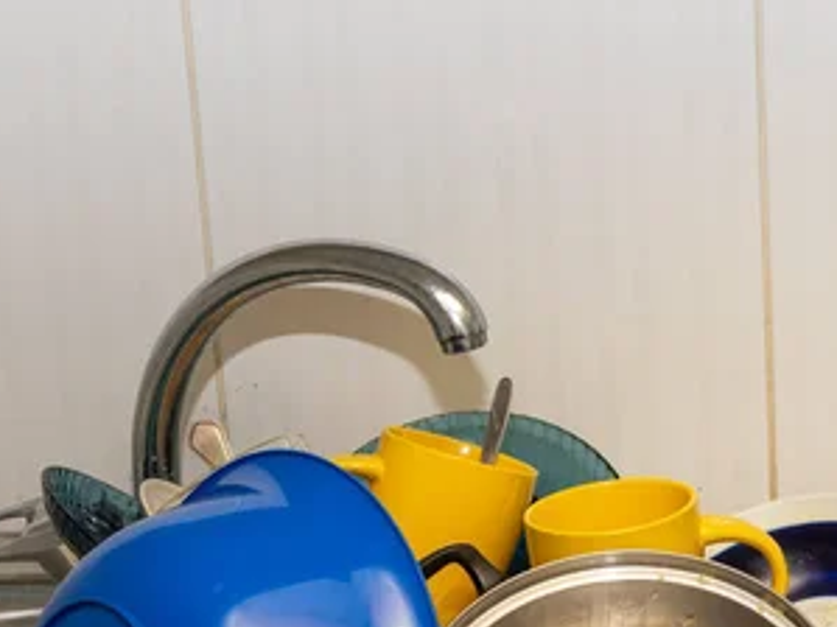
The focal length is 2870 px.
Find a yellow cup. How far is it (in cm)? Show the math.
Pixel: (639, 524)
Opposite edges: (527, 513), (776, 541)
Size in the image = √((776 - 527)² + (541 - 513)²) = 251 px
Real size ≈ 12.6 cm
Distance from the camera = focal length × real size / size in the image = 2870 × 12.6 / 251 = 144.1 cm
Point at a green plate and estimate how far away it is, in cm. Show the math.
Pixel: (527, 449)
Opposite edges: (370, 440), (617, 477)
Size in the image = √((617 - 370)² + (477 - 440)²) = 250 px
Real size ≈ 13.4 cm
Distance from the camera = focal length × real size / size in the image = 2870 × 13.4 / 250 = 153.8 cm
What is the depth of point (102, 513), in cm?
146.3
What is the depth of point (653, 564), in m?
1.39
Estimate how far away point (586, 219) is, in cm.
154.8
